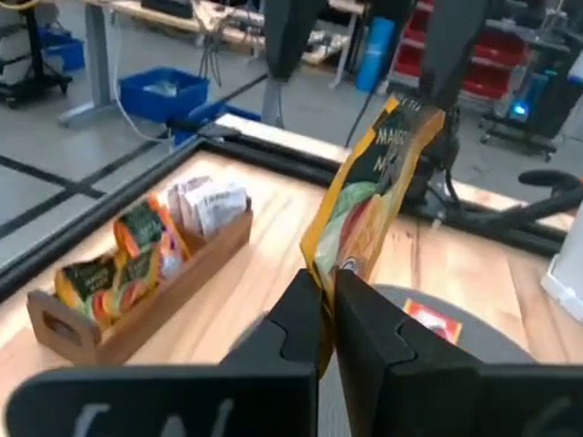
For the yellow-green flat tea sachet @ (367, 199) versus the spot at (139, 130), closer to the camera is the yellow-green flat tea sachet @ (367, 199).
The spot at (362, 398) appears at a camera distance of 0.07m.
From where the picture was taken, the spot at (498, 198) is about 0.74m away.
Between the spot at (160, 60) and the spot at (41, 166), the one more in the foreground is the spot at (41, 166).
The range from the camera to the spot at (17, 37) is 2.42m.
In this image, the depth of the spot at (369, 58) is roughly 4.17m.
The 3D distance between the spot at (362, 398) and the yellow-green flat tea sachet @ (367, 199) comes to 0.05m.
